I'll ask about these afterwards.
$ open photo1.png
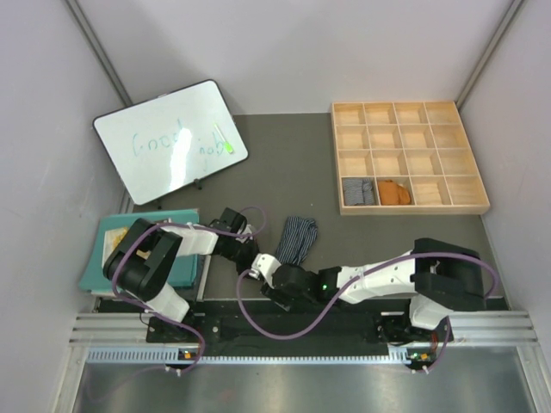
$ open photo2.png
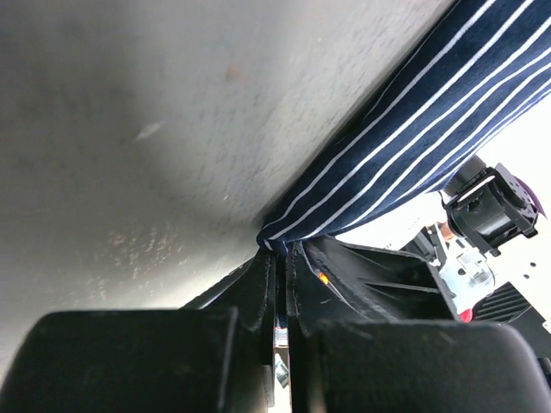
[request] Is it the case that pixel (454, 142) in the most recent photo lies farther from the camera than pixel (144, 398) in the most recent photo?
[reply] yep
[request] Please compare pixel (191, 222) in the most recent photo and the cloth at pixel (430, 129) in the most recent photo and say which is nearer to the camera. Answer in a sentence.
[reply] Comparing pixel (191, 222) in the most recent photo and the cloth at pixel (430, 129) in the most recent photo, the smaller distance from the camera belongs to pixel (191, 222) in the most recent photo.
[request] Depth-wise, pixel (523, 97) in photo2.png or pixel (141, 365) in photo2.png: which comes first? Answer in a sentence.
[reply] Between pixel (523, 97) in photo2.png and pixel (141, 365) in photo2.png, the lens is nearest to pixel (141, 365) in photo2.png.
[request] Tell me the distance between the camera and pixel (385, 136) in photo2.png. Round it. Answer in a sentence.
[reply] The camera depth at pixel (385, 136) in photo2.png is 10 cm.
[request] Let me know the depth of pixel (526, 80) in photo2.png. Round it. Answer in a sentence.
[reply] Measured from the camera, pixel (526, 80) in photo2.png is 10 cm away.
